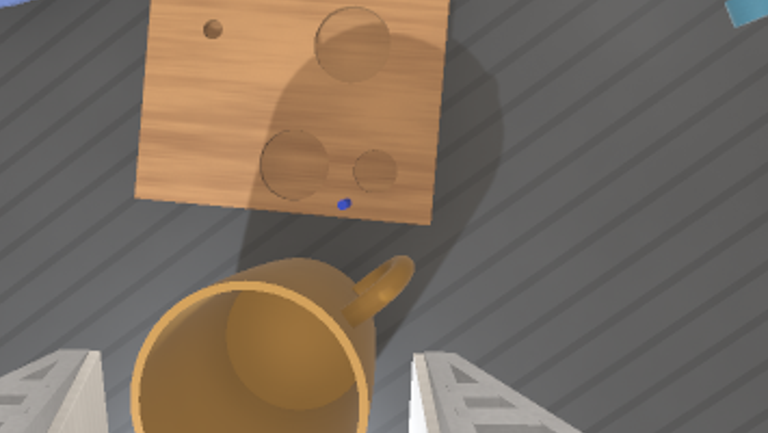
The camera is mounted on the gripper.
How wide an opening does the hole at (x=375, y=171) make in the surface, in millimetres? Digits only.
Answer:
23
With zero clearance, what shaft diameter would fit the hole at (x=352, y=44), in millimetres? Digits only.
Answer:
41
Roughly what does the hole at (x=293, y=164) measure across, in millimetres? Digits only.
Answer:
38
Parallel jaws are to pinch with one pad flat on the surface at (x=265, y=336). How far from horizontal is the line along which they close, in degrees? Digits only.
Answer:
90
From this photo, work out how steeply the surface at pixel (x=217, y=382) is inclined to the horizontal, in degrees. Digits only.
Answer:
86
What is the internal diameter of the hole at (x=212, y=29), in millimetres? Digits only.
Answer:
11
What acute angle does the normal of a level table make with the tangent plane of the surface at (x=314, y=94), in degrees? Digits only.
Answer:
90
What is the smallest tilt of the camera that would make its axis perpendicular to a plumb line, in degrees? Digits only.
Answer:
85
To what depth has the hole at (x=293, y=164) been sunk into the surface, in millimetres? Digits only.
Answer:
5
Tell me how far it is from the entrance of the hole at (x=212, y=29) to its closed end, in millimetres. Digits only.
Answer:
6
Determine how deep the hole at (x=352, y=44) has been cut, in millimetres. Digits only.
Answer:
7
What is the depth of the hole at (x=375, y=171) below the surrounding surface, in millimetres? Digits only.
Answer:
5
